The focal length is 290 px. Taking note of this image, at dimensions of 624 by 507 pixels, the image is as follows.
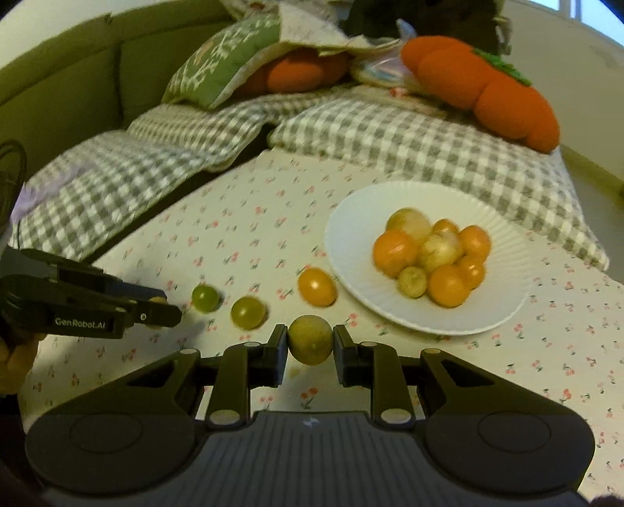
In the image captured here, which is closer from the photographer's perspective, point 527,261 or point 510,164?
point 527,261

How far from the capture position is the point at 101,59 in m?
0.506

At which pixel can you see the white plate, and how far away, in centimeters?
[351, 218], 29.5 centimeters

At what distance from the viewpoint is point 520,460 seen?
3.5 centimetres

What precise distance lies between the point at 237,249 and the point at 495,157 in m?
0.380

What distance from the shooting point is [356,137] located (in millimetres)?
418

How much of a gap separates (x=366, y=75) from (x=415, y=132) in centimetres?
28.5

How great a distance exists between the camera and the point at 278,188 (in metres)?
0.407

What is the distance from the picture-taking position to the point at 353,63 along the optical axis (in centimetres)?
57.7

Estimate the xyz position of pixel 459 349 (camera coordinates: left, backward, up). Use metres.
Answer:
(-0.131, -0.222, -0.073)

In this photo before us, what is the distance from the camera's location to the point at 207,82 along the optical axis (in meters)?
0.472

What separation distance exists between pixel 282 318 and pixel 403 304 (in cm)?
10.6

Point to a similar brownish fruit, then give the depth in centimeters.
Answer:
(311,338), 13.0 centimeters

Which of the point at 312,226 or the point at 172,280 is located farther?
the point at 312,226

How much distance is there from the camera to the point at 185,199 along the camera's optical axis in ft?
1.348

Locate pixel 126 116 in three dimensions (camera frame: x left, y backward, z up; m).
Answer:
(0.548, -0.657, 0.447)

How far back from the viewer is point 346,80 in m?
0.625

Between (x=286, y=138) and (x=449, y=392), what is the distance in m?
0.487

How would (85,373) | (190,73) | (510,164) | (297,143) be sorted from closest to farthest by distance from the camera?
(85,373)
(510,164)
(297,143)
(190,73)
